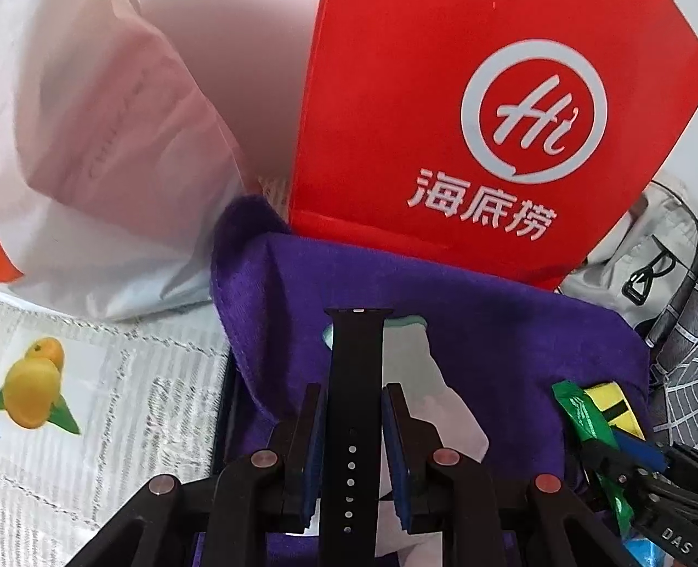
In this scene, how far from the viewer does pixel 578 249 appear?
0.680ft

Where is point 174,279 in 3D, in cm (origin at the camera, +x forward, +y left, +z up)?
(16.9, 9.7, 0.3)

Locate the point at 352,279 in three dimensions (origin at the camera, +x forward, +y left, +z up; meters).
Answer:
(0.212, -0.002, 0.003)

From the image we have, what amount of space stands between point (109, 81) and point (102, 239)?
0.065 meters

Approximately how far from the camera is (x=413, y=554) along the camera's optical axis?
0.338 ft

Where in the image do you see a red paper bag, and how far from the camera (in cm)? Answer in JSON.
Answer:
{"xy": [467, 119], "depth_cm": 14.2}

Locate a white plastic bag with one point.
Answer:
[56,147]

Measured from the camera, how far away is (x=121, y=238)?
123 mm

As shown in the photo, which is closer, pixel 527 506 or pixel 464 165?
pixel 527 506

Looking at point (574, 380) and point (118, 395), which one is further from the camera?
point (574, 380)

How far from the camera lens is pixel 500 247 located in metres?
0.209

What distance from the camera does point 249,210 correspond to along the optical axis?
192 millimetres

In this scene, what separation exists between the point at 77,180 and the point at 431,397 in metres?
0.190

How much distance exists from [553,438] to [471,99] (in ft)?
0.751

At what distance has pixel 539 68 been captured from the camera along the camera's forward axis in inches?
4.48

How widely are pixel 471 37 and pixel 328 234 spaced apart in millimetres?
144

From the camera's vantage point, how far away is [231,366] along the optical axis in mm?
153

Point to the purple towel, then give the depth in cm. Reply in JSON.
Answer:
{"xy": [494, 323], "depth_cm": 23.7}

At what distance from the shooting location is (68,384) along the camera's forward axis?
0.146 metres

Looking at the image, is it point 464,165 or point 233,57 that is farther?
point 233,57

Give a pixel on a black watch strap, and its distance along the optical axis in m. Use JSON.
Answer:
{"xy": [353, 355], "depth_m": 0.121}

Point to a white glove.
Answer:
(441, 415)
